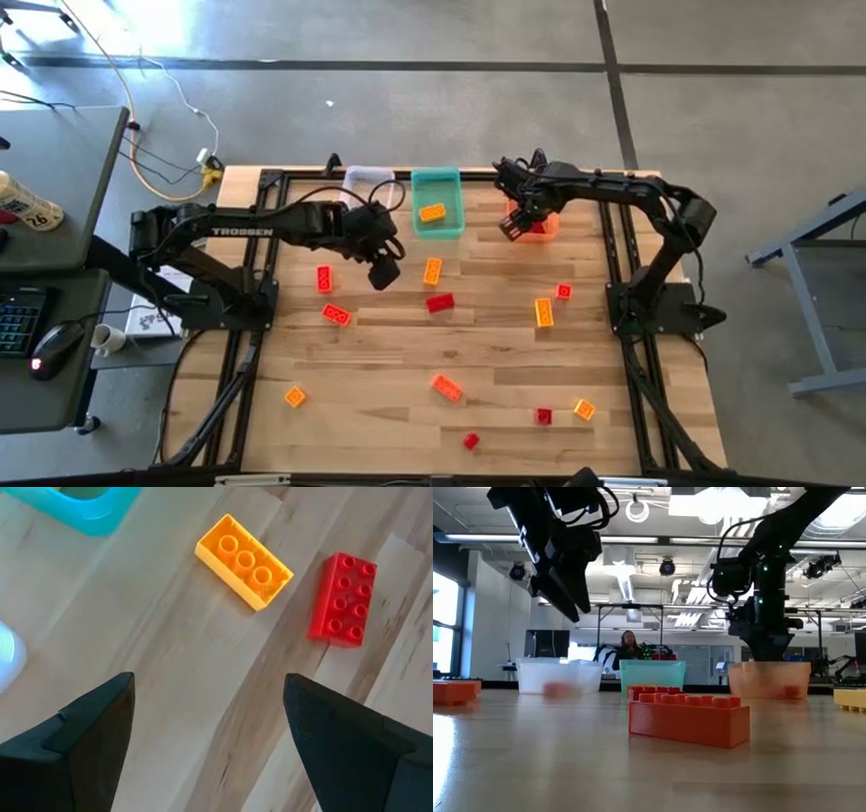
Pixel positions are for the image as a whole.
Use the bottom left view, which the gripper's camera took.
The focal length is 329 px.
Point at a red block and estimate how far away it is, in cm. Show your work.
Location: (343, 599)
Edge pixels: (333, 643), (352, 556)
Size in the image = sqrt((352 - 333)**2 + (643 - 556)**2) = 89 px
Actual size ~ 6.5 cm
Distance from the camera = focal length * actual size / size in the image = 329 * 6.5 / 89 = 24.0 cm
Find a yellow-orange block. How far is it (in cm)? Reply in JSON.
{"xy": [244, 562], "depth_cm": 23.2}
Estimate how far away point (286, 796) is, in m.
0.23
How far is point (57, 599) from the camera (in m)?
0.23
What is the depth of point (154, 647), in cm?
23.4
